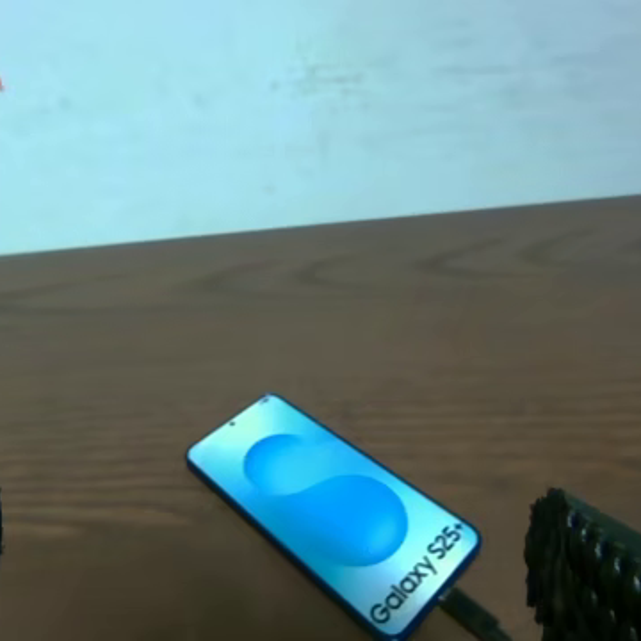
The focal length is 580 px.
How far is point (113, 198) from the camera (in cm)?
57.4
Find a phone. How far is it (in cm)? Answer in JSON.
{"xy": [383, 545], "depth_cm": 28.0}
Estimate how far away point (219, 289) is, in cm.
50.9
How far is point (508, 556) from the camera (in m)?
0.28
